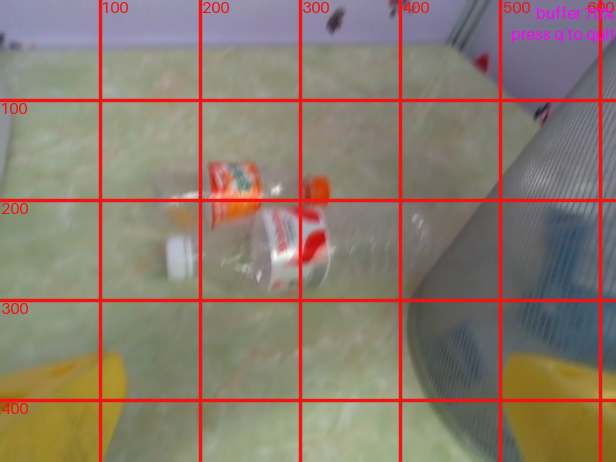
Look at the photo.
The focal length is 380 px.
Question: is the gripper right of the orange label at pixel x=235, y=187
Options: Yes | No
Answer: Yes

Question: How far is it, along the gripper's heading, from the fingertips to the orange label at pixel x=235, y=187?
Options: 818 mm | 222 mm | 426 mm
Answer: 222 mm

